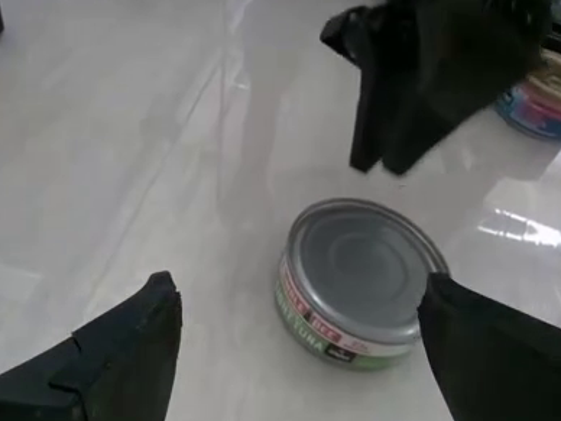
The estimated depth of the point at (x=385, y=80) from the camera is ten inches.
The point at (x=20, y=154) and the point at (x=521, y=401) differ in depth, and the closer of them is the point at (x=521, y=401).
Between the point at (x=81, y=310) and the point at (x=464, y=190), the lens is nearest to the point at (x=81, y=310).
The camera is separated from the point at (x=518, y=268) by twelve inches.
